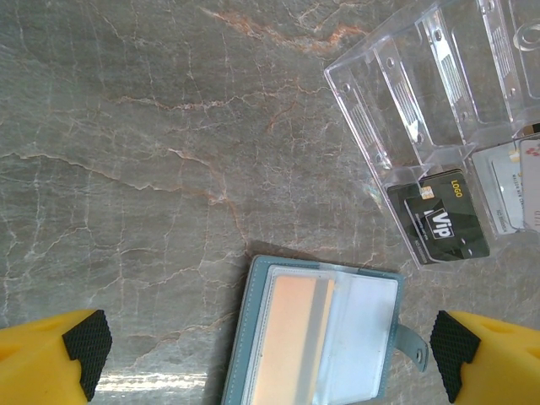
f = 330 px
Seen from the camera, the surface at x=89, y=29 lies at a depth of 5.9 inches.
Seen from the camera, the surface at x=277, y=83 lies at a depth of 8.1 inches.
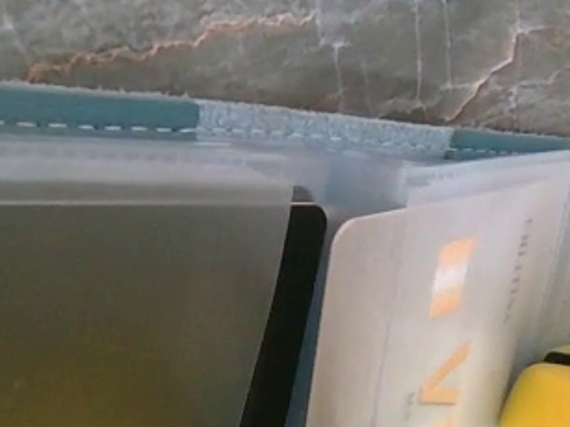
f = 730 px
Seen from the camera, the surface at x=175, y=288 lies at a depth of 3.0 inches.
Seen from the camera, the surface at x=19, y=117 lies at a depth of 2.8 inches.
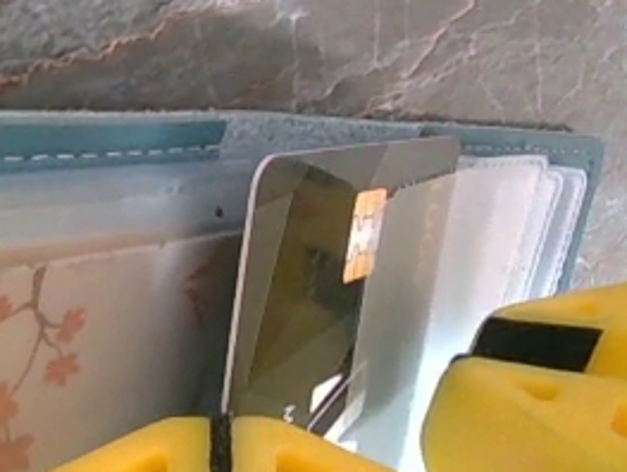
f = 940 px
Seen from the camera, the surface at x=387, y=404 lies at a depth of 5.4 inches.
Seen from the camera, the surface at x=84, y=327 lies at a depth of 3.5 inches.
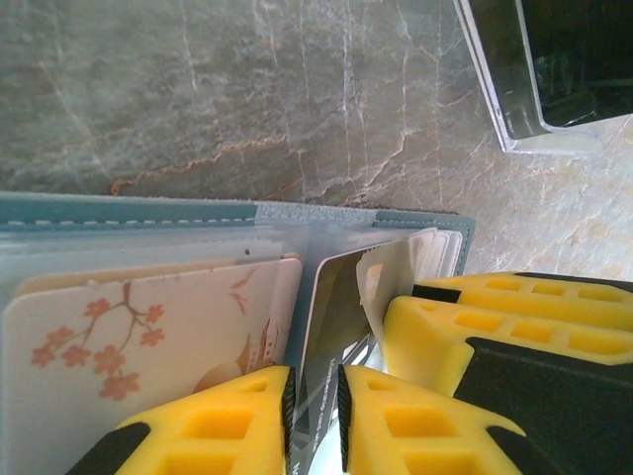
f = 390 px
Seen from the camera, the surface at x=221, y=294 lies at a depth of 2.9 inches.
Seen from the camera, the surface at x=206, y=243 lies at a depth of 2.7 inches.
